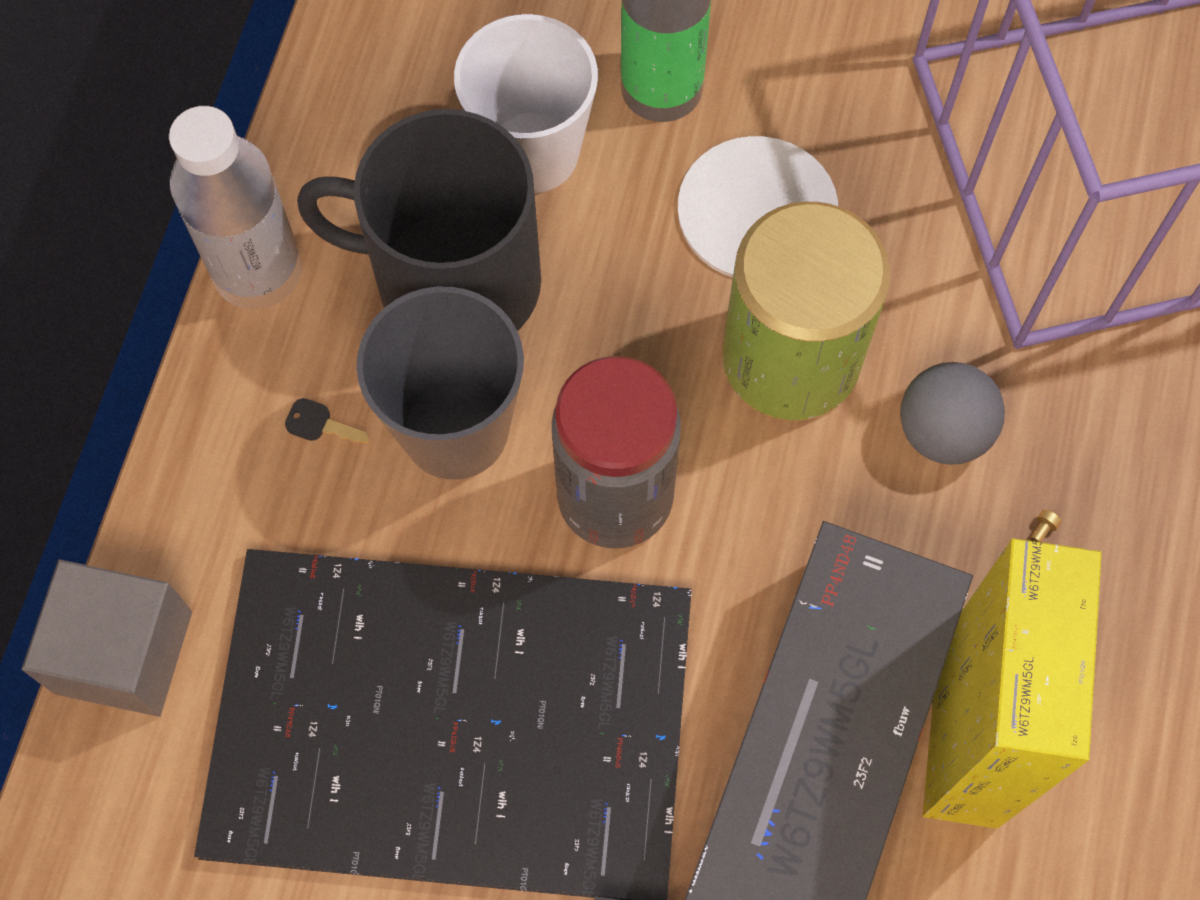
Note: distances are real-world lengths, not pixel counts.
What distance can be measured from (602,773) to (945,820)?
0.17 metres

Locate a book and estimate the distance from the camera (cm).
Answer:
(449, 726), 86.9 cm

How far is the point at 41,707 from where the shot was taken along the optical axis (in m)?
0.88

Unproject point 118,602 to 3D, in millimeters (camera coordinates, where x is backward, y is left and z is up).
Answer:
(-845, 229, -72)

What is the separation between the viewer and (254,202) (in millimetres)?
869

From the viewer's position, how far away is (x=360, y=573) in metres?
0.90

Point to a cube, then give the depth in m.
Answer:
(108, 638), 0.839 m

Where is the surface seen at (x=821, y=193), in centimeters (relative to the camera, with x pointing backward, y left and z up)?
(-97.8, -12.2, 14.1)

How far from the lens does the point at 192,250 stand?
168.9 centimetres

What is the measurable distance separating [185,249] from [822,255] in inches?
38.75

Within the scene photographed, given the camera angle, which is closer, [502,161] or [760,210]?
[502,161]

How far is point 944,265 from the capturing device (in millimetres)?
967

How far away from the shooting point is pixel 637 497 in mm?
836

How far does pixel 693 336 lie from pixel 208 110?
0.914ft

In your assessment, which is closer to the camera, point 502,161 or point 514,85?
point 502,161

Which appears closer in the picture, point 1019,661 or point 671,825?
point 1019,661

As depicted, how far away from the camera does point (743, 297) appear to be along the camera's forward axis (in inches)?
33.18

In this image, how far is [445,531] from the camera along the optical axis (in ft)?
3.00

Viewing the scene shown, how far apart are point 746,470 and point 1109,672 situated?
0.681 feet
